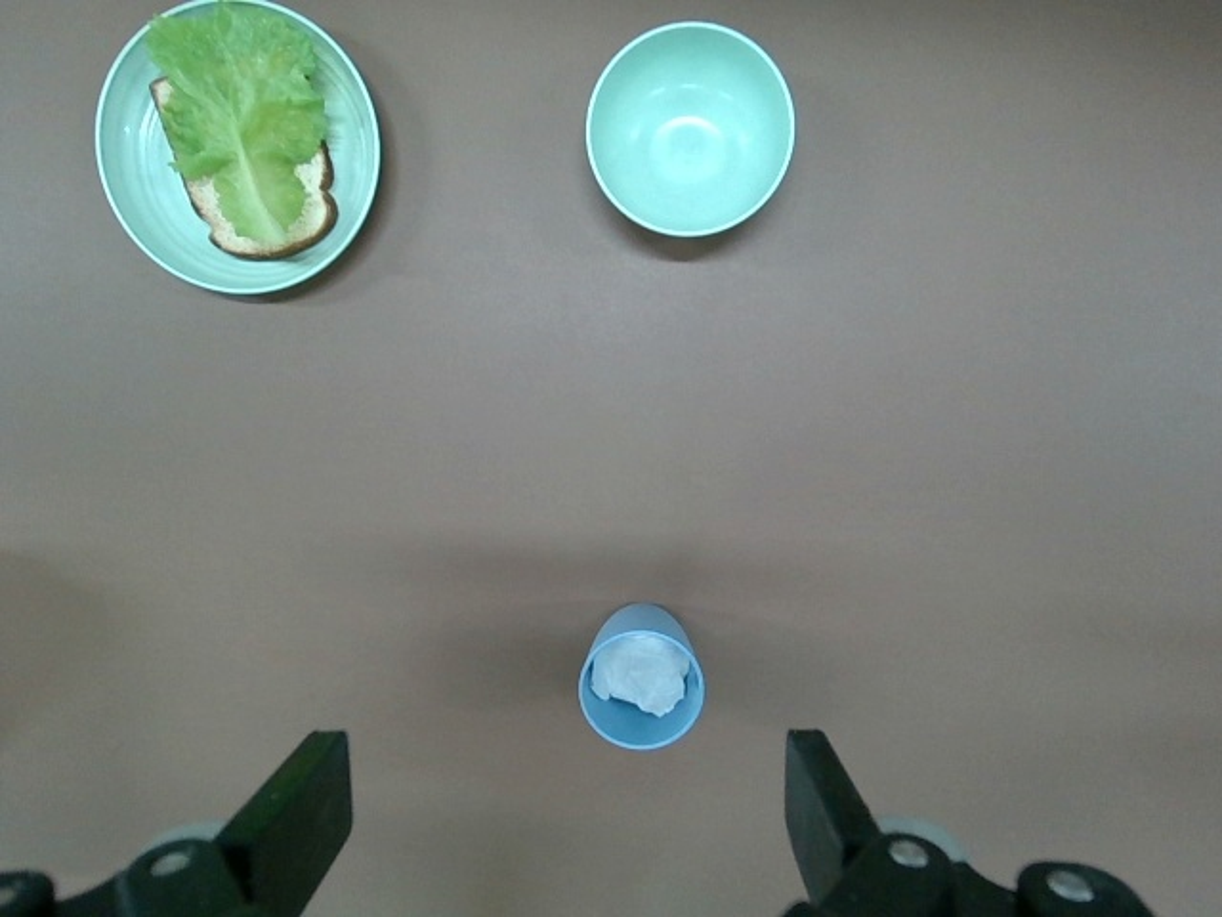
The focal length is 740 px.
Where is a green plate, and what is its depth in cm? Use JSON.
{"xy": [134, 213], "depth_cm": 52.8}
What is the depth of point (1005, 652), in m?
0.565
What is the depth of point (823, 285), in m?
0.538
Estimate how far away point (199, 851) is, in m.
0.107
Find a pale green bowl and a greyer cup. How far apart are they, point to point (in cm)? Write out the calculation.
Pale green bowl: pixel (688, 130), depth: about 52.0 cm
Greyer cup: pixel (646, 677), depth: about 51.3 cm
Gap across the image: about 38.4 cm
Depth gap = 52.0 - 51.3 = 0.7 cm
Straight-line distance = sqrt(gap across the image^2 + depth gap^2) = sqrt(38.4^2 + 0.7^2) = 38.4 cm
